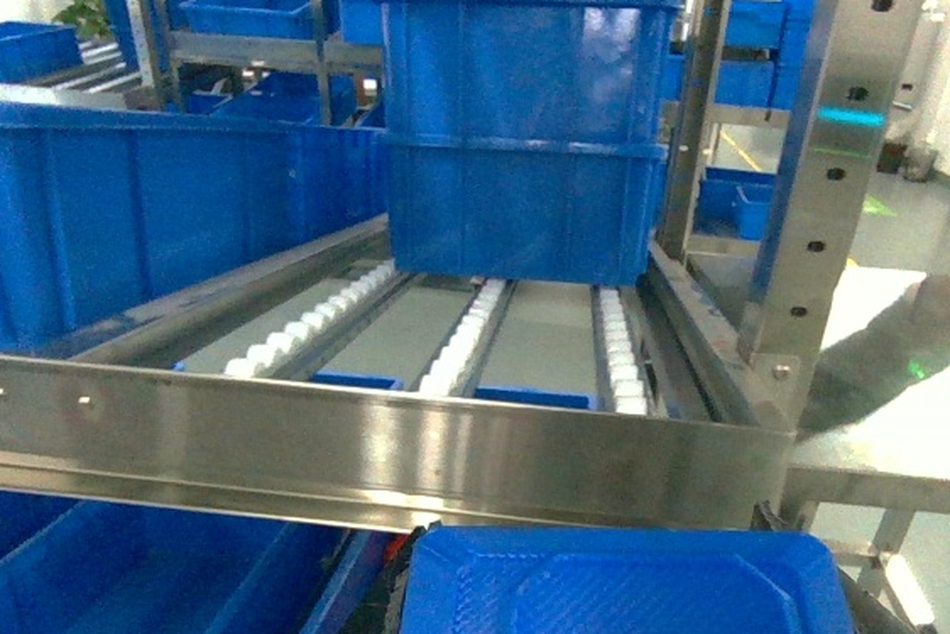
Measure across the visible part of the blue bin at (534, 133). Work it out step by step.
True size ≈ 32.7 cm
Opposite edges: (386, 126), (656, 140)
Size in pixels = sqrt((656 - 386)^2 + (140 - 126)^2) = 270 px
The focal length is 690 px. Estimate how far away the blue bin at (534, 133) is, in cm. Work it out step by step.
Depth = focal length * true size / size in pixels = 690 * 32.7 / 270 = 83.6 cm
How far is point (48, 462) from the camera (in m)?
0.468
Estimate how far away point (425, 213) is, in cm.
87.0
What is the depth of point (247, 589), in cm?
82.3
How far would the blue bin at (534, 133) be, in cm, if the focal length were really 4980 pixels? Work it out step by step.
Depth = focal length * true size / size in pixels = 4980 * 32.7 / 270 = 603.1 cm
